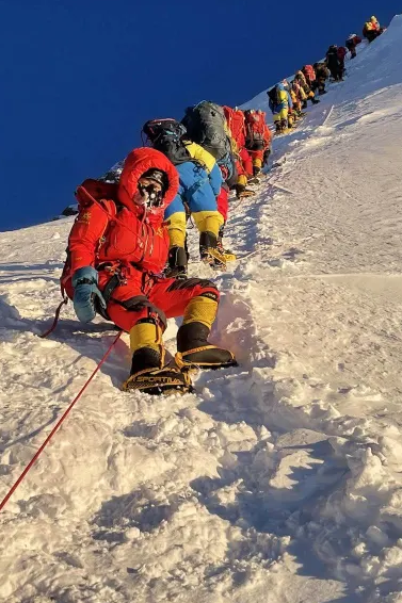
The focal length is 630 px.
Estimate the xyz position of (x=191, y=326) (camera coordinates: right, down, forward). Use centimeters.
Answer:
(-5, 12, 322)

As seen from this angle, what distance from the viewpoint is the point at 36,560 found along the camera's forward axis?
70.3 inches

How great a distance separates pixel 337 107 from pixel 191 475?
1665cm

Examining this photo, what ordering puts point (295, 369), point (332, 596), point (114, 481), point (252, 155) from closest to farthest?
point (332, 596), point (114, 481), point (295, 369), point (252, 155)

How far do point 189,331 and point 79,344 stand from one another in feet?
2.14

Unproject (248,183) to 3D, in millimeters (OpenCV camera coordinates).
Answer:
(796, -1961, 10295)

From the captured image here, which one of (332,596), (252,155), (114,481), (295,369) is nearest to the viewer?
(332,596)

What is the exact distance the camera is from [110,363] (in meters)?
3.21

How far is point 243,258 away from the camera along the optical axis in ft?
17.1

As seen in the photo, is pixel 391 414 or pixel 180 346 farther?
pixel 180 346

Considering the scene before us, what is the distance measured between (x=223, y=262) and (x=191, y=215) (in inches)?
29.9

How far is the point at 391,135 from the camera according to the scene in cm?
1076

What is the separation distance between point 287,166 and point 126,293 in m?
8.01

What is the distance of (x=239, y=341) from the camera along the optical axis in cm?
336

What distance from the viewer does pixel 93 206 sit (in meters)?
3.69

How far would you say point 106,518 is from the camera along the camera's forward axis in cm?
200

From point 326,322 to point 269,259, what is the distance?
4.83 feet

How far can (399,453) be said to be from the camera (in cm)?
204

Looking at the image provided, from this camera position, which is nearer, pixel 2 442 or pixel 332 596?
pixel 332 596

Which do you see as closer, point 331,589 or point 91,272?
point 331,589

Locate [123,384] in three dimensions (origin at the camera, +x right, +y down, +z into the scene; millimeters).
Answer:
(-345, 361, 2881)

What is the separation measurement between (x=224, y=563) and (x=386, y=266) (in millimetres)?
3011

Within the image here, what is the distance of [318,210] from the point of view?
22.6 ft
